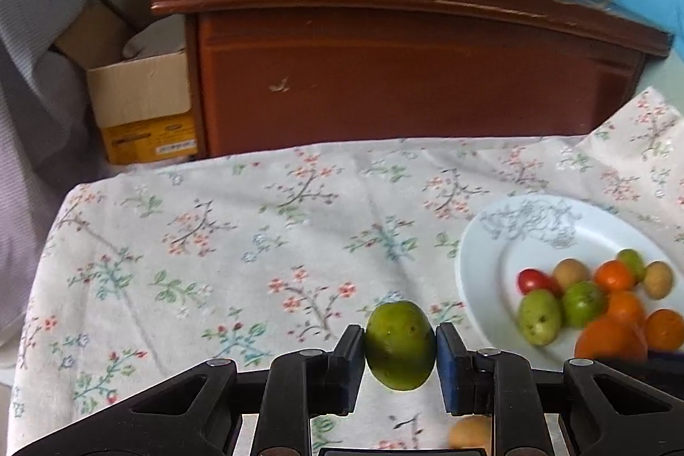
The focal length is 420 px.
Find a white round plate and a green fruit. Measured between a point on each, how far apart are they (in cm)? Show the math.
White round plate: pixel (536, 231), depth: about 32.4 cm
Green fruit: pixel (401, 346), depth: about 14.6 cm
Offset across the image: about 11.4 cm
Depth offset = 32.4 - 14.6 = 17.8 cm
Total distance = sqrt(offset across the image^2 + depth offset^2) = sqrt(11.4^2 + 17.8^2) = 21.1 cm
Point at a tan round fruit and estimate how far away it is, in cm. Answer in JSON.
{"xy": [659, 277], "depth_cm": 27.8}
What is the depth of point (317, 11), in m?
0.27
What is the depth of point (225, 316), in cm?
23.5
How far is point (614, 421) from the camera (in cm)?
6.6
